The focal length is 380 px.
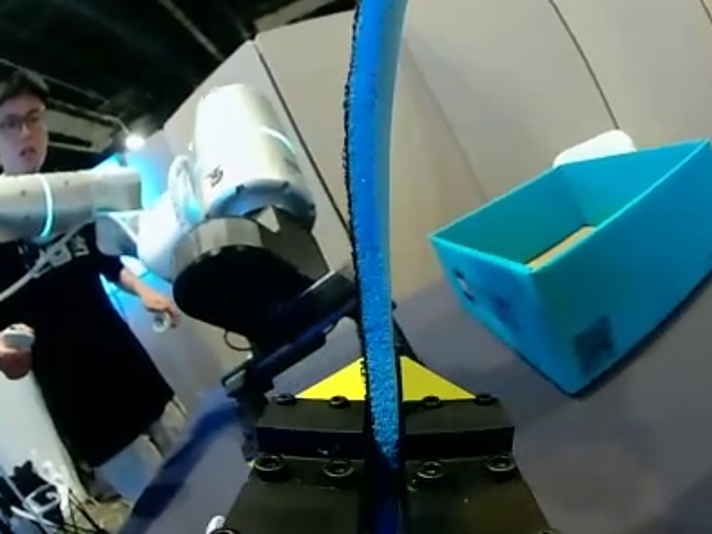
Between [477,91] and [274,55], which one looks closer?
[274,55]

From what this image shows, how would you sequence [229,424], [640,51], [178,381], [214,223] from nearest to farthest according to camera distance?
[214,223] → [229,424] → [640,51] → [178,381]

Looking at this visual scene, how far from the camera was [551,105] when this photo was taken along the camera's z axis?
62.00 inches

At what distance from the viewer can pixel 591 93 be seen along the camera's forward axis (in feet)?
4.868

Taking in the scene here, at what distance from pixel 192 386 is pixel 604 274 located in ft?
7.006

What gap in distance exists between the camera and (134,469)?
73.9 centimetres

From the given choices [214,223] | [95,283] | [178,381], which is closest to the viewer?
[214,223]

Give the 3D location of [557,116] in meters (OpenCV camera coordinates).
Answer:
(0.989, -0.723, 1.585)

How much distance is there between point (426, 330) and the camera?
0.654 m

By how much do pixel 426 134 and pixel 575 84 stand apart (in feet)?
2.684

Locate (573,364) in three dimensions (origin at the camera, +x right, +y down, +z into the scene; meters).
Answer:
(0.195, 0.096, 0.302)

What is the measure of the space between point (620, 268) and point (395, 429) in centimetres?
31.2

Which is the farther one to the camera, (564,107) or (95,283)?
(564,107)

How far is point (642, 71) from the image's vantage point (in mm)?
1300

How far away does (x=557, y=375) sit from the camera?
0.326 m

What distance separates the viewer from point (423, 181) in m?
1.714

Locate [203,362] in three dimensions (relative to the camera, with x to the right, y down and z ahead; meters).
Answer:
(-0.847, 0.550, 1.969)

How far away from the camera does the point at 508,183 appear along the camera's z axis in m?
1.772

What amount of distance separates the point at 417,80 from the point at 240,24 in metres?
5.110

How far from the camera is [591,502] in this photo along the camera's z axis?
19.5 cm

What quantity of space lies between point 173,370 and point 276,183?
2029 millimetres

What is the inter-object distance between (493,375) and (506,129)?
1.604 metres

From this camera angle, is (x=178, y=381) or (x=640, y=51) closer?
(x=640, y=51)
